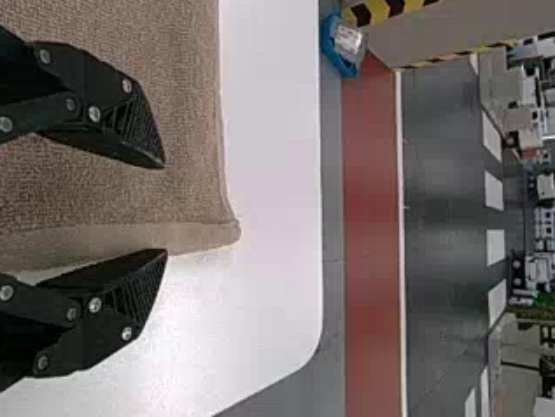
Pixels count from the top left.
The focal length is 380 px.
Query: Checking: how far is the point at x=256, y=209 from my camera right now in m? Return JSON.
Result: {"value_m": 0.30}
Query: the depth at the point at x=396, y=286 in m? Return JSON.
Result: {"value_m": 2.66}
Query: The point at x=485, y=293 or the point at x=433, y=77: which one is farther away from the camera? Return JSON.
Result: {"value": "point at x=485, y=293"}
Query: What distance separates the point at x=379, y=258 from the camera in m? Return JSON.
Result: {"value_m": 2.43}
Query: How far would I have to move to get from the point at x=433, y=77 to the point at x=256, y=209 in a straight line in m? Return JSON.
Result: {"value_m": 3.92}
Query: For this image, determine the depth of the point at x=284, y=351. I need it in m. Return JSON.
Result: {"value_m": 0.32}
